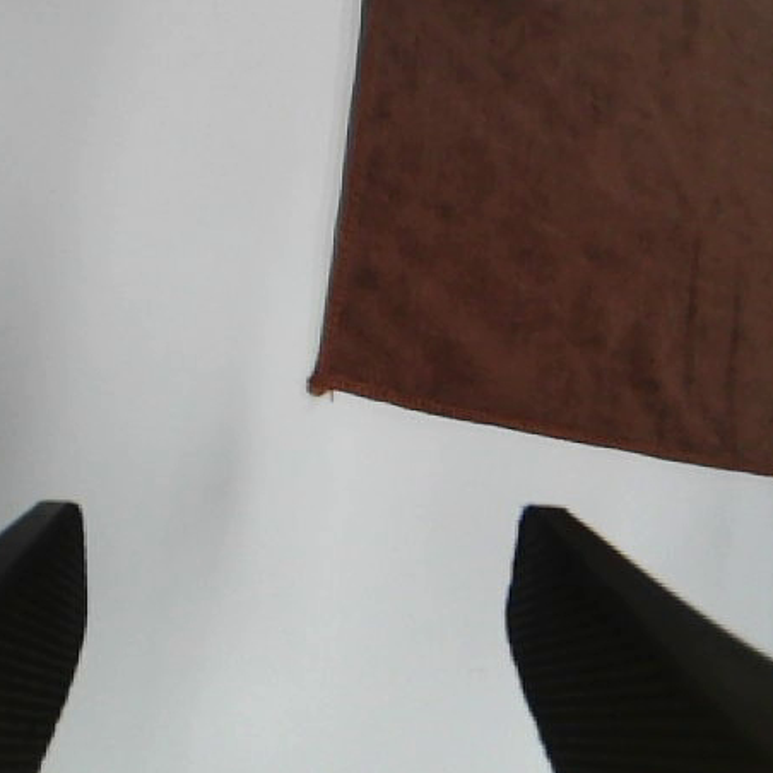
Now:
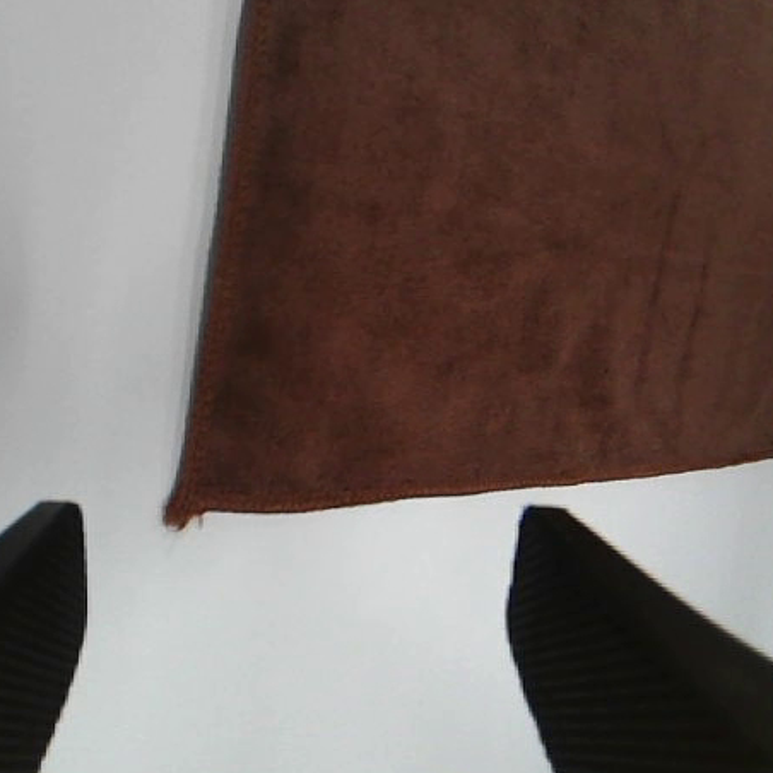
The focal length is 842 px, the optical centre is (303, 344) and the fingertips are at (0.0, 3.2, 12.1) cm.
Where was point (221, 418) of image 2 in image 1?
[345, 326]
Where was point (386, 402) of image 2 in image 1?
[465, 344]
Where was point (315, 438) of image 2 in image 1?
[413, 357]
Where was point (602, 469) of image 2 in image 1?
[662, 447]
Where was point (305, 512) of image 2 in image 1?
[406, 409]
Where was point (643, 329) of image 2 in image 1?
[685, 337]
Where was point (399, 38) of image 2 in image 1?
[457, 106]
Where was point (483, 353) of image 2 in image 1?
[540, 325]
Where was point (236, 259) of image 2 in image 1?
[353, 223]
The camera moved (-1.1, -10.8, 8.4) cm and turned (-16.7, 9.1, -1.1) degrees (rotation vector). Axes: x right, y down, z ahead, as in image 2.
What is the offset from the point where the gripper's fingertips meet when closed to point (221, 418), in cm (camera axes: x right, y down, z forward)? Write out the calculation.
Same point in image 1: (345, 326)
Lens distortion: small
With the camera's turn undone = (345, 326) rotated by (16.7, -9.1, 1.1) degrees = (211, 70)
Disparity in y = 70 - 418 = -348 px
Pixels from centre = 70 - 344 = -274 px
Depth = (focal length × move down - pixels from centre × move ahead) / disparity = (842 × (-10.8) - (-274) × 8.4) / (-348) = (-9093.6 - (-2301.6)) / (-348) = -6792 / (-348) = 19.5 cm
Right of the camera = (x - centre x) × depth / focal length = (221 - 303) × 19.5 / 842 = -1.9 cm
Down from the camera = (y - centre y) × depth / focal length = (418 - 344) × 19.5 / 842 = 1.7 cm
From the fingertips = (right, down, depth) - fingertips = (-1.9, 1.7, 19.5) - (0.0, 3.2, 12.1) = (-1.9, -1.5, 7.4) cm
If I closed now, would that point be between the fingertips? no
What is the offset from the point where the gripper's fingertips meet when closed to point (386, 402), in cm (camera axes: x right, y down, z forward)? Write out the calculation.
Same point in image 1: (465, 344)
Lens distortion: small
With the camera's turn undone = (465, 344) rotated by (16.7, -9.1, 1.1) degrees = (335, 95)
Disparity in y = 95 - 402 = -307 px
Pixels from centre = 95 - 344 = -249 px
Depth = (focal length × move down - pixels from centre × move ahead) / disparity = (842 × (-10.8) - (-249) × 8.4) / (-307) = (-9093.6 - (-2091.6)) / (-307) = -7002 / (-307) = 22.8 cm
Right of the camera = (x - centre x) × depth / focal length = (386 - 303) × 22.8 / 842 = 2.2 cm
Down from the camera = (y - centre y) × depth / focal length = (402 - 344) × 22.8 / 842 = 1.6 cm
From the fingertips = (right, down, depth) - fingertips = (2.2, 1.6, 22.8) - (0.0, 3.2, 12.1) = (2.2, -1.6, 10.7) cm
If I closed now, would that point be between the fingertips? no
